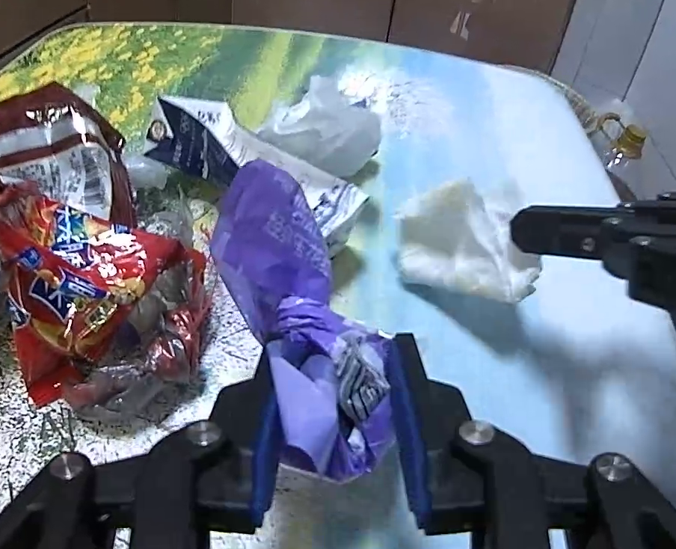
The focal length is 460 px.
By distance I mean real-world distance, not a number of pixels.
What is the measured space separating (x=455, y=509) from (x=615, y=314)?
21.6cm

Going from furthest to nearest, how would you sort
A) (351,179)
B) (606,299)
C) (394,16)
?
(394,16), (351,179), (606,299)

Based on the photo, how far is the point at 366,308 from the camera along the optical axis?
8.61 inches

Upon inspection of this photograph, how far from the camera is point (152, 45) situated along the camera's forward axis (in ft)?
1.263

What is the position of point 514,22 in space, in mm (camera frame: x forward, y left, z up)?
(967, -447, 624)

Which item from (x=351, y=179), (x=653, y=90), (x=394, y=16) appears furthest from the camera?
(x=394, y=16)

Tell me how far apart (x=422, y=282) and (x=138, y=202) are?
6.48 inches

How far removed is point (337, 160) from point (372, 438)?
0.163 meters

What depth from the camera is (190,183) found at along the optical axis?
0.261m

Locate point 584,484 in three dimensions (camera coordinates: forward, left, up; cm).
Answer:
(6.7, -4.3, -3.8)

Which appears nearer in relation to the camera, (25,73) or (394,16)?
(25,73)

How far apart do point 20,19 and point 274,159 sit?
533 millimetres

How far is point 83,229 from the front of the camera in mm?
161

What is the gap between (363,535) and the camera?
0.151m

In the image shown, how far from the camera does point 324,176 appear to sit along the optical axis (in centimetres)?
21.8

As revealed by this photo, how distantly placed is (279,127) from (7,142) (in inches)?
5.59

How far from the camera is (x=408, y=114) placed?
34.0cm

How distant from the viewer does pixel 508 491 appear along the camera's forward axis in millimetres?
64

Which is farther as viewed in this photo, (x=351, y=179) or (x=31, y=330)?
(x=351, y=179)

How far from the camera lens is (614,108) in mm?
844

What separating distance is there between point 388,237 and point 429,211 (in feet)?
0.160

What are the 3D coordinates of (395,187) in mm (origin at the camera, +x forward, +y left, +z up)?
(279, -35, 54)
